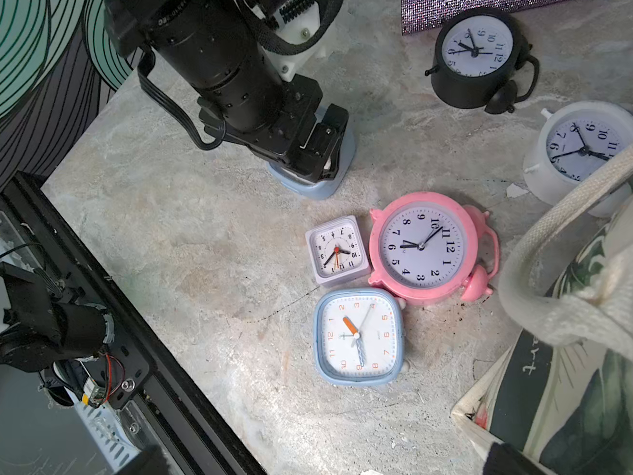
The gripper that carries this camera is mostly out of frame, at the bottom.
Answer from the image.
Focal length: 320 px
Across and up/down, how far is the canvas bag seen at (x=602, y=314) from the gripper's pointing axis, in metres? 0.087m right and 0.033m up
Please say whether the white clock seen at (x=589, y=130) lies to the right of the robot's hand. yep
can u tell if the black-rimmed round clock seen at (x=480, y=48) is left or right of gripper right
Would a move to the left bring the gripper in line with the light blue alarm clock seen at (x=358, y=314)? nope
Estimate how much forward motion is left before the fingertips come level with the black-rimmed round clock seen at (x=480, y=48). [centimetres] 35.8cm
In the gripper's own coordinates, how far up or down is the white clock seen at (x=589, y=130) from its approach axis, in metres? 0.067m up
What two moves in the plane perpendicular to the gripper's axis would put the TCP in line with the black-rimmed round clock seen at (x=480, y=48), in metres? 0.170m right and 0.139m up
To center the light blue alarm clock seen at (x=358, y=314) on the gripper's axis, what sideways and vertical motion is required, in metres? 0.038m right and 0.097m down
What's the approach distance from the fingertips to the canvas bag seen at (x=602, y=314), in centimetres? 2.3cm
